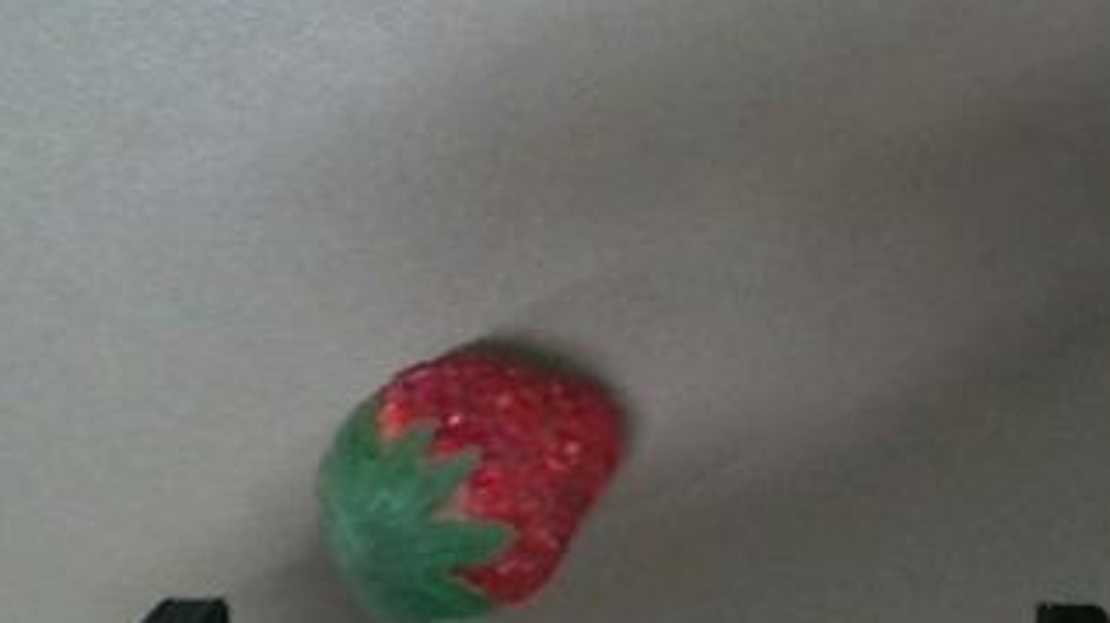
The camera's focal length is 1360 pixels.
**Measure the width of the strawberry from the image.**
approx. 3.2 cm

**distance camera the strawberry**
approx. 17.0 cm

